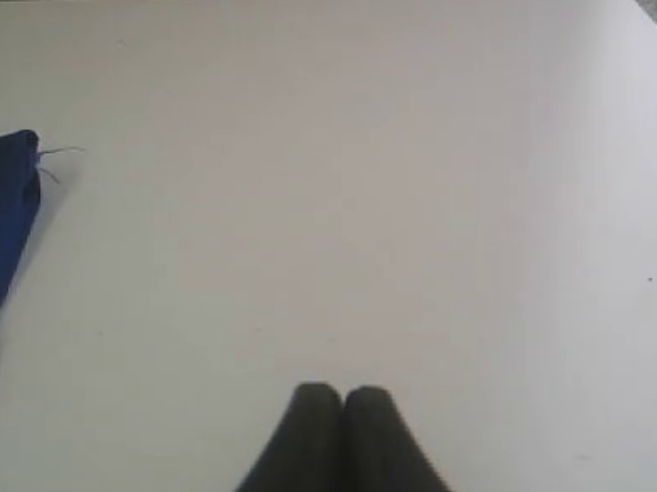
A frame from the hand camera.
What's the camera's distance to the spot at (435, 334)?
Roughly 361 mm
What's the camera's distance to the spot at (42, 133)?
Roughly 517 mm
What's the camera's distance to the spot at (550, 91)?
Roughly 543 mm
